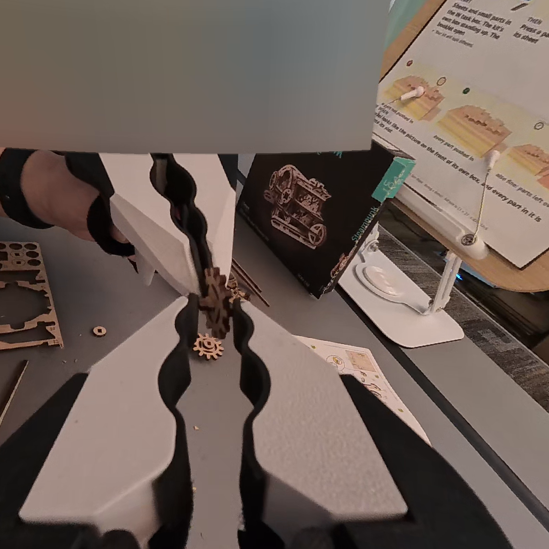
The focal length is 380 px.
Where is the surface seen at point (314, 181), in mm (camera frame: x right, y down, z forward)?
(37, -99, 464)

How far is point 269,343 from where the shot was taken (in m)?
0.105

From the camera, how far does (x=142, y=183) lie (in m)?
0.177

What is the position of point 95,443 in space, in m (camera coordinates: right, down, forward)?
(-0.036, 0.034, 0.067)

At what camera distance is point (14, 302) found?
0.273 metres

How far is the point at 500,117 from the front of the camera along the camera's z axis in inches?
17.12

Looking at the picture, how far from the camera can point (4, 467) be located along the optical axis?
0.060 meters

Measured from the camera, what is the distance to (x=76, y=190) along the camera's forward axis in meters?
0.252

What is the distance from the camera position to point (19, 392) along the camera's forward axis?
21.8cm

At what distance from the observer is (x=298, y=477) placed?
2.60 inches

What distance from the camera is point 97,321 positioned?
29.6 cm
